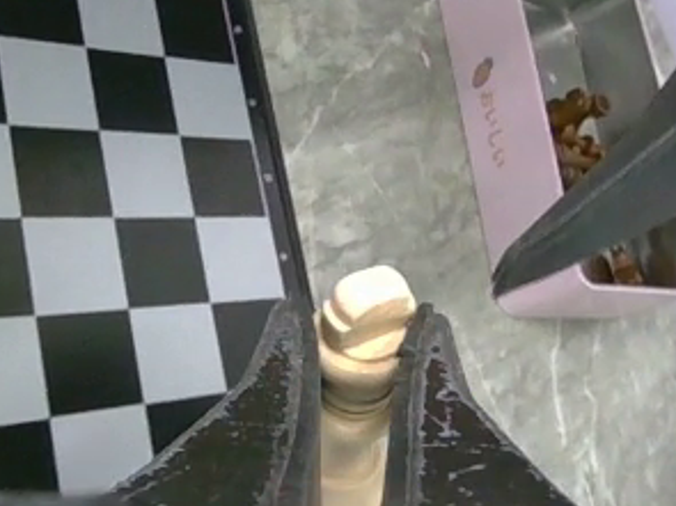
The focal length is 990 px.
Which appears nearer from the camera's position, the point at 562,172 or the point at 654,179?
the point at 654,179

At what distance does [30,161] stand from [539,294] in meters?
0.239

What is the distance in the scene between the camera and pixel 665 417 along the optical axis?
0.535 m

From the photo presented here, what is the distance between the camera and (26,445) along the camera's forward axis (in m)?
0.299

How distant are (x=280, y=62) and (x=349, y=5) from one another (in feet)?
0.201

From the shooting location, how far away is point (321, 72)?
1.459 feet

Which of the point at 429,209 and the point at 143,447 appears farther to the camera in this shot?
the point at 429,209

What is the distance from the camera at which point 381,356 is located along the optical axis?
0.389 feet

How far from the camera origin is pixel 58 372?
31.2 centimetres

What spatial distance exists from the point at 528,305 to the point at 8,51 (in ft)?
0.845

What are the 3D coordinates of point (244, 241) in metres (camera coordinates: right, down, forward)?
(-0.034, -0.005, 0.370)

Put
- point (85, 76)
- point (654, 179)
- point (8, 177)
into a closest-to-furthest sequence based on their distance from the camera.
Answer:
point (654, 179)
point (8, 177)
point (85, 76)

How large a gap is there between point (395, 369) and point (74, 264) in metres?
0.230

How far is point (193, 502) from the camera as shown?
0.078 m

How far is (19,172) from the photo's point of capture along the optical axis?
32.2 cm

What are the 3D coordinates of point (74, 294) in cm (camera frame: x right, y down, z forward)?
(-8.3, 1.3, 32.2)

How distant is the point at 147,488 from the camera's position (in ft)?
0.272
